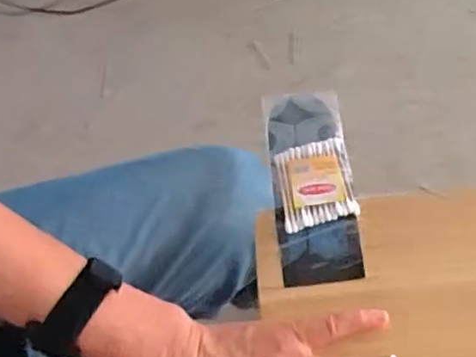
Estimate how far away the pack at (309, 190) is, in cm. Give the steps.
Opposite edges: (303, 93), (325, 284)
Physical size ≈ 15.3 cm
Size in the image = √((325 − 303)² + (284 − 93)²) = 192 px
Focal length ≈ 620 px
Distance = focal length × physical size ÷ size in the image = 620 × 15.3 ÷ 192 = 49.4 cm
